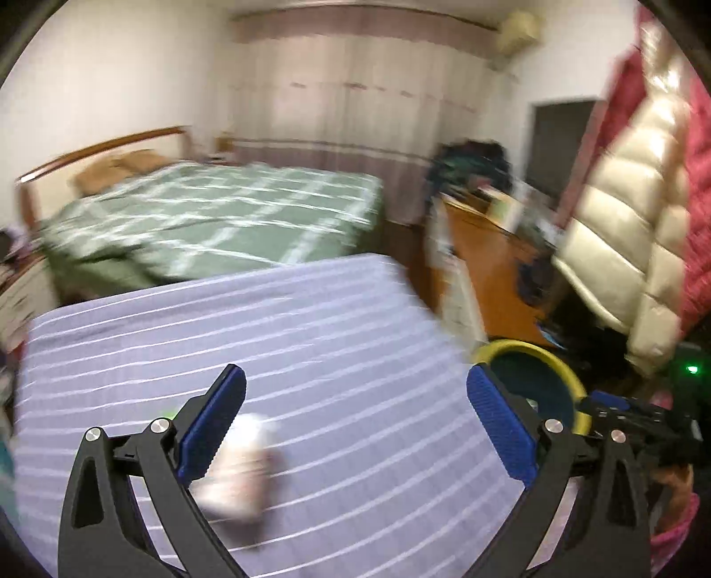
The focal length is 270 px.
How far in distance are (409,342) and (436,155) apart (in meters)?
2.77

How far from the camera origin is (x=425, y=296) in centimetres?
189.7

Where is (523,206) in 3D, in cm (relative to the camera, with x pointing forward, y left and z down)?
(139.1, -104.6, -53.3)

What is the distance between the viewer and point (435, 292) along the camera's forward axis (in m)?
1.60

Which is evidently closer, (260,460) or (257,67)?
(260,460)

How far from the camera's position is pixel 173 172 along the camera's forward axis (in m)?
1.69

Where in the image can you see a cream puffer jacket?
[623, 240]

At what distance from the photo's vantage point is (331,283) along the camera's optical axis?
0.41m

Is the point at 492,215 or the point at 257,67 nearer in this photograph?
the point at 492,215

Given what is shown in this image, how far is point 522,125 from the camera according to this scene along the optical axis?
1692 mm

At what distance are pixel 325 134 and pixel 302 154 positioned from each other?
13.62 inches

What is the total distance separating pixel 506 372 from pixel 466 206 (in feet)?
5.20

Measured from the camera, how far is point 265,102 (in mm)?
2452

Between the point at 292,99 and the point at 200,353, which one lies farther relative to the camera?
the point at 292,99

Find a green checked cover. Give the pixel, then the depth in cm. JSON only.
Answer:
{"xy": [213, 218], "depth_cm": 104.8}

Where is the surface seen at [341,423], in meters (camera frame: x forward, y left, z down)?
(0.238, 0.012, 0.123)

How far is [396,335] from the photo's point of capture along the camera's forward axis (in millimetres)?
349

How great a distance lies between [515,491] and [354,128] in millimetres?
3045

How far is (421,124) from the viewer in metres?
2.40
